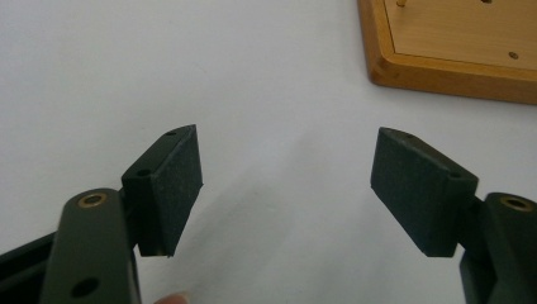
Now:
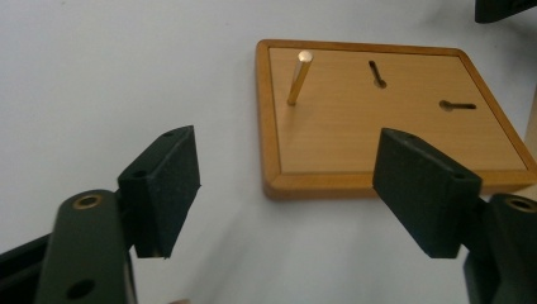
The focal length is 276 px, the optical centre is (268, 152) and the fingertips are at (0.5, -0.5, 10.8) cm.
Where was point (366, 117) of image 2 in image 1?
[473, 23]
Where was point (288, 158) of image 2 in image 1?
[400, 44]
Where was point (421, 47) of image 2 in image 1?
out of view
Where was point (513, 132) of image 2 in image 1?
out of view
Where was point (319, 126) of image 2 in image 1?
[427, 24]
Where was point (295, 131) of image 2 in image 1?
[406, 25]
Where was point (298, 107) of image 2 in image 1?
[406, 8]
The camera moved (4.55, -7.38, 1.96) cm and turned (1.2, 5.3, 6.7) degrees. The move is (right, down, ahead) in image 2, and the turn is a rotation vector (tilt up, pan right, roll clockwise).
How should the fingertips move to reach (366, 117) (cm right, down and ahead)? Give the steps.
In image 1: (473, 23)
Lens distortion: small
With the camera's turn undone = (473, 23) rotated by (-1.2, -5.3, -6.7) degrees = (420, 17)
Disparity in y = 17 - 117 = -100 px
Pixels from centre = 17 - 152 = -135 px
Depth = (focal length * move down - pixels from centre * move ahead) / disparity = (276 * (-7.38) - (-135) * 1.96) / (-100) = (-2036.88 - (-264.6)) / (-100) = -1772.28 / (-100) = 17.7 cm
Right of the camera = (x - centre x) * depth / focal length = (366 - 268) * 17.7 / 276 = 6.3 cm
Down from the camera = (y - centre y) * depth / focal length = (117 - 152) * 17.7 / 276 = -2.2 cm
Offset = (right, down, depth) - fingertips = (6.3, -2.2, 17.7) - (0.5, -0.5, 10.8) = (5.8, -1.7, 6.9) cm
Would closing now pinch that exact spot? no
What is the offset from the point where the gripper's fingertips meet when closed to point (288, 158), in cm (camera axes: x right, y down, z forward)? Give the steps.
In image 1: (400, 44)
Lens distortion: small
With the camera's turn undone = (400, 44) rotated by (-1.2, -5.3, -6.7) degrees = (357, 42)
Disparity in y = 42 - 158 = -116 px
Pixels from centre = 42 - 152 = -110 px
Depth = (focal length * move down - pixels from centre * move ahead) / disparity = (276 * (-7.38) - (-110) * 1.96) / (-116) = (-2036.88 - (-215.6)) / (-116) = -1821.28 / (-116) = 15.7 cm
Right of the camera = (x - centre x) * depth / focal length = (288 - 268) * 15.7 / 276 = 1.1 cm
Down from the camera = (y - centre y) * depth / focal length = (158 - 152) * 15.7 / 276 = 0.3 cm
Offset = (right, down, depth) - fingertips = (1.1, 0.3, 15.7) - (0.5, -0.5, 10.8) = (0.6, 0.8, 4.9) cm
Would closing now pinch that exact spot? no
